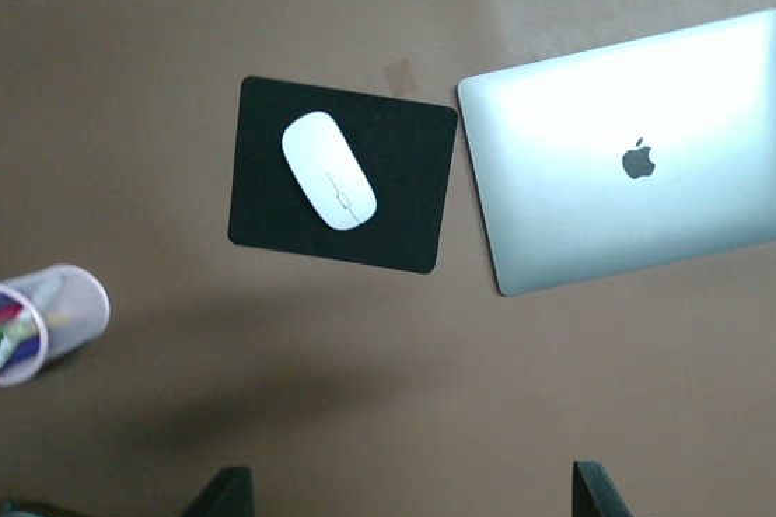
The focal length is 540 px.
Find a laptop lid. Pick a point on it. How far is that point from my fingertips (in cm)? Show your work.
Where the fingertips would meet: pixel (415, 476), depth ≈ 16.4 cm
Laptop lid: pixel (636, 153), depth ≈ 51.1 cm
Forward = object depth − fingertip depth = 51.1 − 16.4 = 34.7 cm
Right of the fingertips ≈ 18.7 cm
Down from the fingertips ≈ -17.3 cm
Total distance = √(forward² + right² + down²) = √(34.7² + 18.7² + (-17.3)²) = 43.0 cm
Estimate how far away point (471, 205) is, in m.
0.527
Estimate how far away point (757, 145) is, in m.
0.509
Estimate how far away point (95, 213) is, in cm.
53.1
